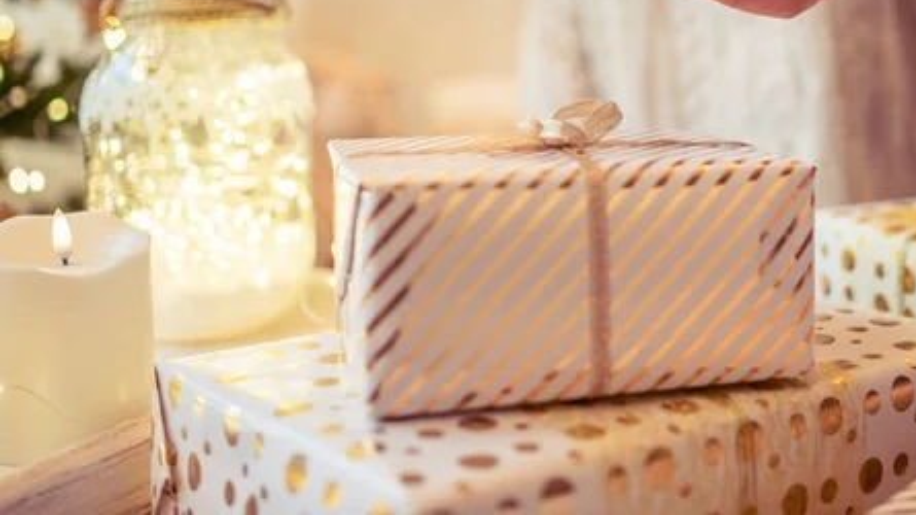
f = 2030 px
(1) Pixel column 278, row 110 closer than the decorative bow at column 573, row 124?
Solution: no
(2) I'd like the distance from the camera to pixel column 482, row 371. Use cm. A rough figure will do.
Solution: about 88 centimeters
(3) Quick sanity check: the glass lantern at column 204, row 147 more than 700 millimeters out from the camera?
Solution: yes
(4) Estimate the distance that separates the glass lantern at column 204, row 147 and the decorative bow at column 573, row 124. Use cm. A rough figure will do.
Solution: about 36 centimeters
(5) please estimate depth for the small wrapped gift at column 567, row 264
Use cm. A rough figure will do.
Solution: about 89 centimeters
